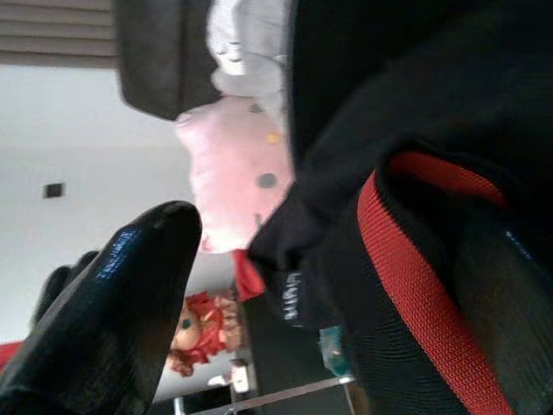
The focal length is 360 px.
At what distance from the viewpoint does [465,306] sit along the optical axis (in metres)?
0.08

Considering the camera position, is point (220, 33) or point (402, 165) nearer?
point (402, 165)

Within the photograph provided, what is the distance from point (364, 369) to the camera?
10.5 centimetres

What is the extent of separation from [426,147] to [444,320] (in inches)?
1.74

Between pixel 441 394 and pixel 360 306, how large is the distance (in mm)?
29

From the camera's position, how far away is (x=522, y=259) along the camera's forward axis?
0.223 ft

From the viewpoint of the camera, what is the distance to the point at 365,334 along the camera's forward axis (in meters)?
0.10

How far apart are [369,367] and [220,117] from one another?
0.74 metres

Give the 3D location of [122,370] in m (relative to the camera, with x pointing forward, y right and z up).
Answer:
(0.061, -0.027, -0.028)

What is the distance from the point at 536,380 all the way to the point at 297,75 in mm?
227

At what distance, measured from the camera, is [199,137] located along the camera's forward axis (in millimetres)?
803

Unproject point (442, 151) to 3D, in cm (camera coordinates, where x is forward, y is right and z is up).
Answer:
(9.3, 4.4, 1.5)

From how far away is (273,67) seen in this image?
1.891 feet

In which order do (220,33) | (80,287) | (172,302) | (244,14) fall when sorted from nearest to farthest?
1. (80,287)
2. (172,302)
3. (244,14)
4. (220,33)

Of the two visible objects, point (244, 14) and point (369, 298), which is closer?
point (369, 298)

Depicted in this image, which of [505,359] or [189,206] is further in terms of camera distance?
[189,206]

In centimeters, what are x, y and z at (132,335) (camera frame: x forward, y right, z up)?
(6.4, -2.6, -2.3)

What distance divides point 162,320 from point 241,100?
749mm

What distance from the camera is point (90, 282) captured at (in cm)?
6.1

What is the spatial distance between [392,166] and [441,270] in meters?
0.03

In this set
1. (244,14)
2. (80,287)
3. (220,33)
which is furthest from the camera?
(220,33)

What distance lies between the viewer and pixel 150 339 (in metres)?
0.07

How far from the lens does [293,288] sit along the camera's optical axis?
20.9cm
